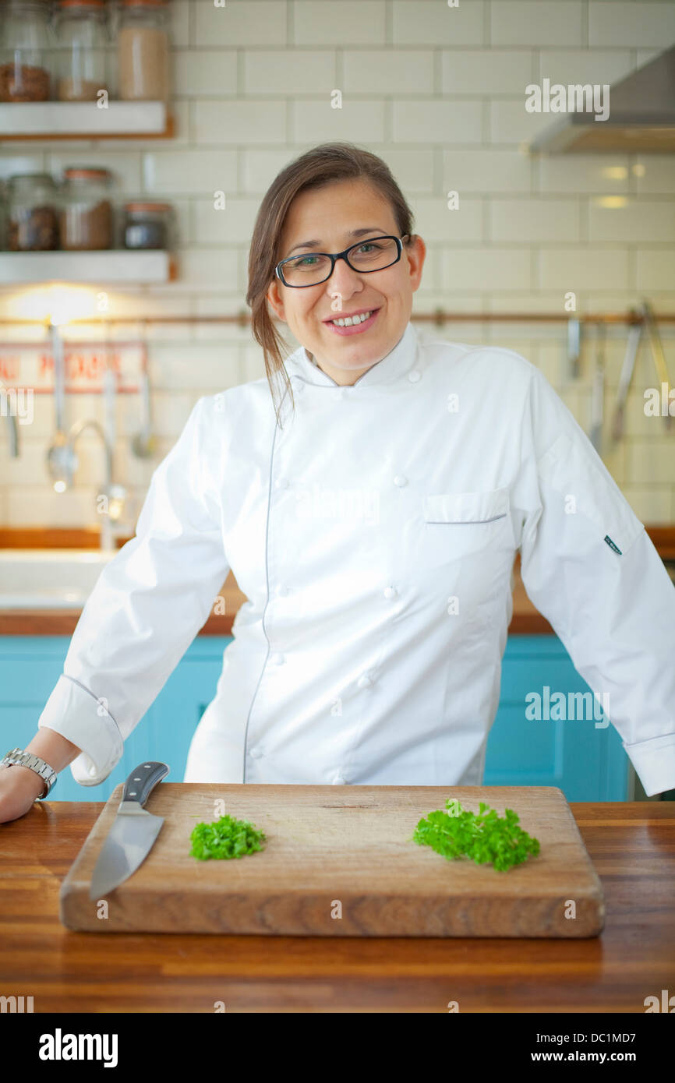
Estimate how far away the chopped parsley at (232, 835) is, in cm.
93.7
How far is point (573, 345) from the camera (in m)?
2.678
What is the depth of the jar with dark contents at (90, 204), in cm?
252.0
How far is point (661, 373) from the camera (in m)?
2.697
